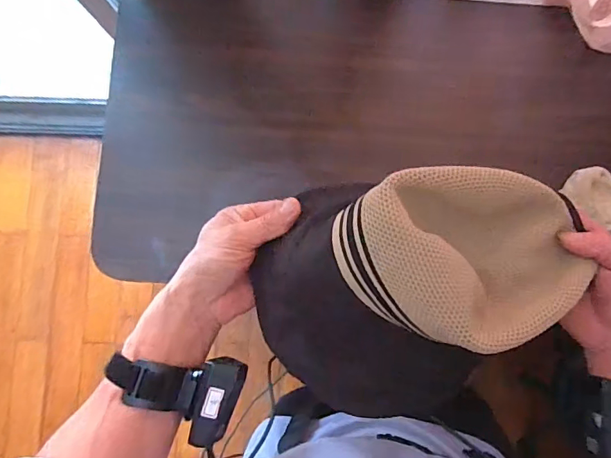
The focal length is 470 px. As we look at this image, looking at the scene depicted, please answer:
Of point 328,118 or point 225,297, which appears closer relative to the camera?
point 225,297

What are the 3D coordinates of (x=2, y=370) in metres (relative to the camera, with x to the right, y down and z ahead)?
(-0.831, 0.396, 1.455)

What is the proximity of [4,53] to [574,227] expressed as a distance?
132.0cm

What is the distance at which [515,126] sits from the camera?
64.3cm

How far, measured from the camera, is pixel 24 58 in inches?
49.79

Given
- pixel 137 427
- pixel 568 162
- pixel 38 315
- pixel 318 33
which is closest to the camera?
pixel 137 427

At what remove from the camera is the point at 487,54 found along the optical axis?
2.171 feet

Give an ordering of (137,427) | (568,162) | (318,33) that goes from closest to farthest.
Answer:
(137,427) → (568,162) → (318,33)

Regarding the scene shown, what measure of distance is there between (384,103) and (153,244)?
1.235 ft

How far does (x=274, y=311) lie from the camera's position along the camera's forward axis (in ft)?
1.362

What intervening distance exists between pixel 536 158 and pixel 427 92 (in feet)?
0.599

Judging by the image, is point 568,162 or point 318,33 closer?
point 568,162

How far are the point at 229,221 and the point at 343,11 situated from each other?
0.420m

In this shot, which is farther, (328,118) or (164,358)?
(328,118)

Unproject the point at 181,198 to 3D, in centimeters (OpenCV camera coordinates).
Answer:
(-16.7, -4.2, 69.0)

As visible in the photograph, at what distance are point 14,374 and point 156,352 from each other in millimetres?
1278

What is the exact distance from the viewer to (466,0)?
26.16 inches

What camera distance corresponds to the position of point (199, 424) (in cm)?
40.7

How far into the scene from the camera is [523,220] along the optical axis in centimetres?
37.8

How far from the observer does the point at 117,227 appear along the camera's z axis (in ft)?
2.190

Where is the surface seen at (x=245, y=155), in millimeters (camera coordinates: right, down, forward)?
(-81, -105, 693)

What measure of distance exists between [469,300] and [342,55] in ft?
1.533

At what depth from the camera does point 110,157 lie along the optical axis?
67.2 centimetres
